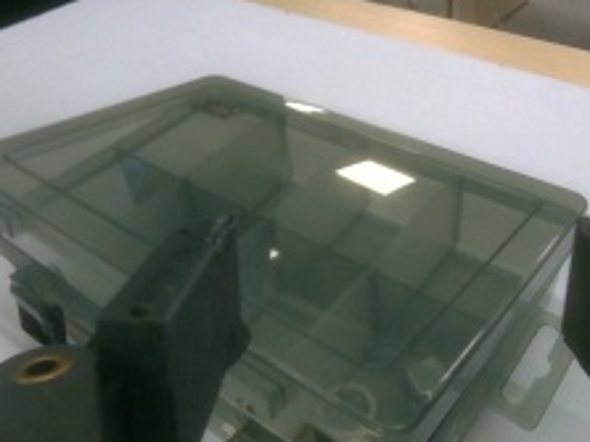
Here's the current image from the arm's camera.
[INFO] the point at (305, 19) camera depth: 469 millimetres
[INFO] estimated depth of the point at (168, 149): 291 millimetres
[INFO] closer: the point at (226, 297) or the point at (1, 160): the point at (226, 297)
